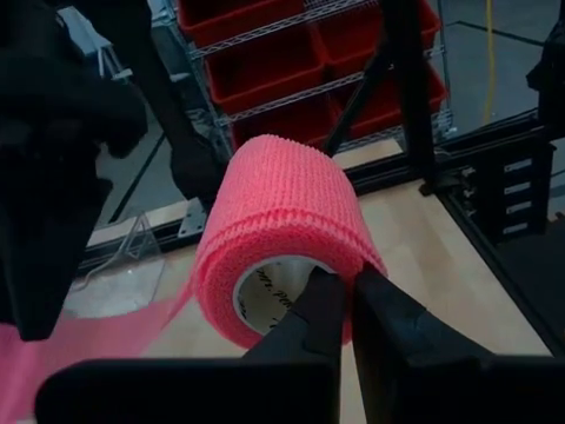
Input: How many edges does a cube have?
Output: Twelve edges
Input: Where along the depth axis is the roll at column 284, row 224, counting from the camera?
Output: Approximately 9.4 centimetres.
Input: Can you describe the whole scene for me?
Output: A black gripper holds a roll of pink, textured wrap above a light wooden work surface, with a loose pink strip stretching off to the left. Black frame pieces stand around the table. Behind it, red bins sit on wire shelves.
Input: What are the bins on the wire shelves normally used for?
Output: Storing and sorting items
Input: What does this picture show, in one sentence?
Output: It shows a pink roll of stretchy-looking wrap held by a black gripper over a wooden table, with part of the wrap unrolled.
